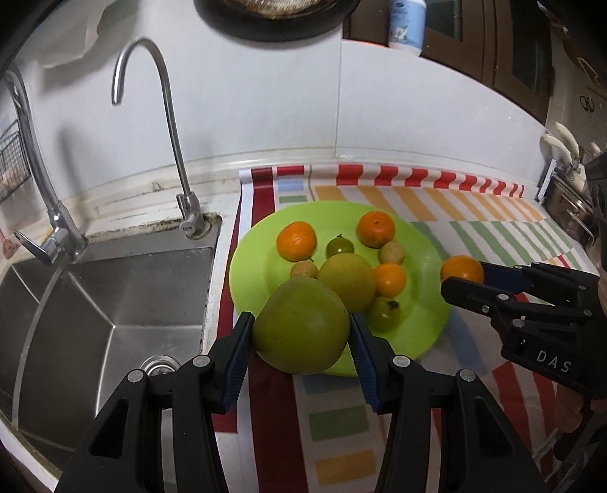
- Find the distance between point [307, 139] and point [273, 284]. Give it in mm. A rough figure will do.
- About 246 mm.
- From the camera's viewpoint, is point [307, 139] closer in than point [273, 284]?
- No.
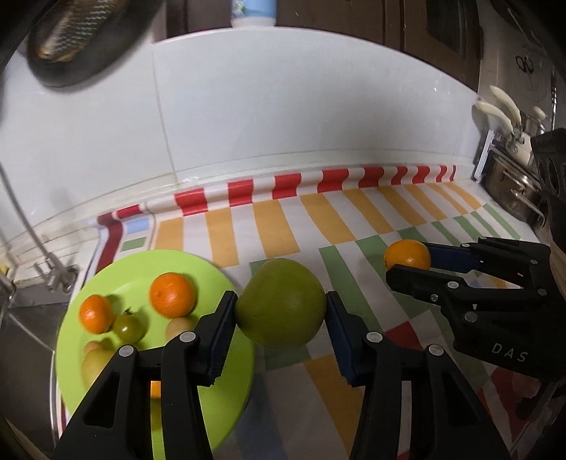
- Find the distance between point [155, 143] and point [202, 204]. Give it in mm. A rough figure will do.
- About 112 mm.
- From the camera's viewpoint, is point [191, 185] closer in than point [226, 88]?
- No.
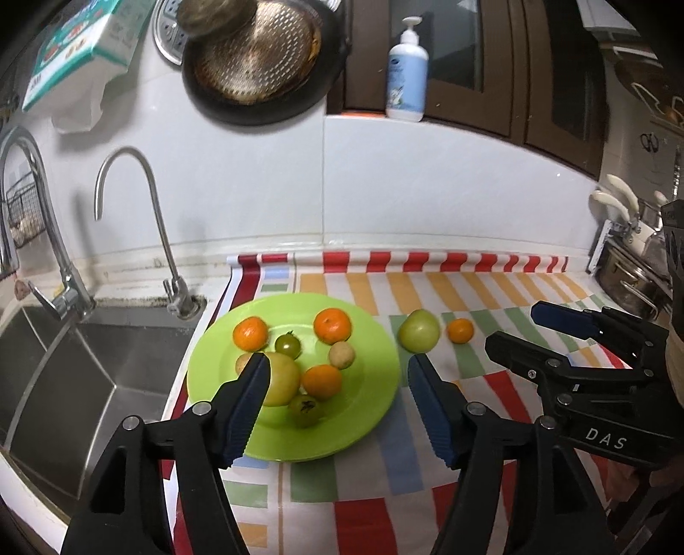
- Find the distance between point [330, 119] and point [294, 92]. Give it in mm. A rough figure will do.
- About 70 mm.
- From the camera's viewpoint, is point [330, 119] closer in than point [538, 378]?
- No.
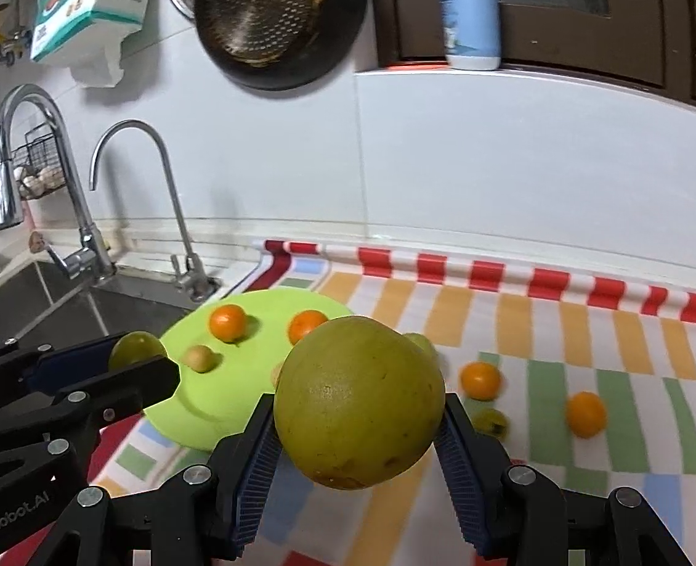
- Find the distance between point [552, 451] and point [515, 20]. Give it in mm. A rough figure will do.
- About 446 mm.
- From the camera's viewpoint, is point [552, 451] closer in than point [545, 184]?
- Yes.
